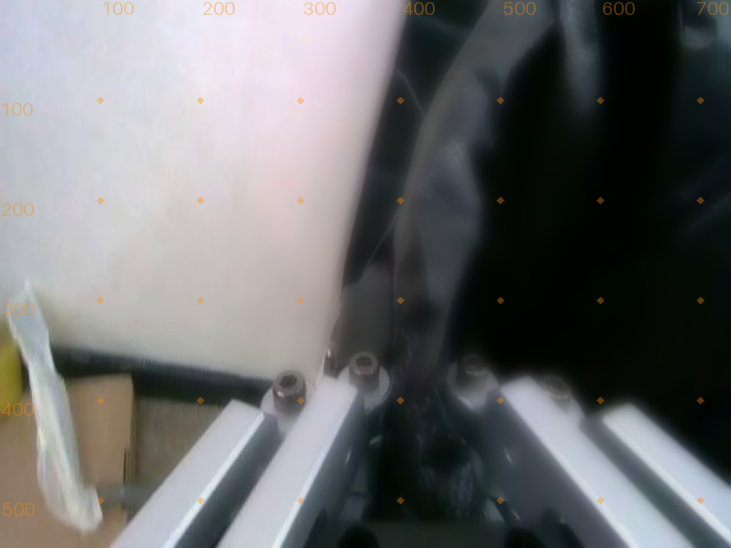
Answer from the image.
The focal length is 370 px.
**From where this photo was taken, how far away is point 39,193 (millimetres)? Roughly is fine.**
325

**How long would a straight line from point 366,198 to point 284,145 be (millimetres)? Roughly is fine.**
82

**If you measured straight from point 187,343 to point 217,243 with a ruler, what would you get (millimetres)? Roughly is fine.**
121

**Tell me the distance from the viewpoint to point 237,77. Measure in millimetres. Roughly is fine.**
299

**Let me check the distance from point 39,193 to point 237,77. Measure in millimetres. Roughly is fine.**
198

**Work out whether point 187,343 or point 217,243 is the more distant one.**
point 187,343

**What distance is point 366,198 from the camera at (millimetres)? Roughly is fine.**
339

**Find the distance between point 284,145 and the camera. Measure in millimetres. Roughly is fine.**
336

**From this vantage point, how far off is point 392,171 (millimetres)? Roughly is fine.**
330

